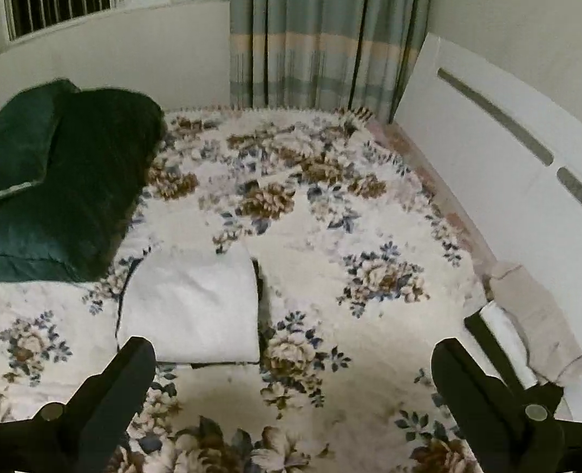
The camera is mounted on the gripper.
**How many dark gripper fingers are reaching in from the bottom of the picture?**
Two dark gripper fingers are reaching in, one on each side.

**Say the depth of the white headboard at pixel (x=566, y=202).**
620 millimetres

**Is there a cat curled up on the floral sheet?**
No, there isn't.

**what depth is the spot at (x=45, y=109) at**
853 millimetres

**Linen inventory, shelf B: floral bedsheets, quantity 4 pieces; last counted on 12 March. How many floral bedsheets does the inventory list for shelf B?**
The inventory lists 4 pieces.

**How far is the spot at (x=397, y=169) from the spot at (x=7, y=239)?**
1207 millimetres

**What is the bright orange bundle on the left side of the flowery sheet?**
The bundle on the left is dark green rather than orange, and it looks like a soft, puffy pillow or bedding.

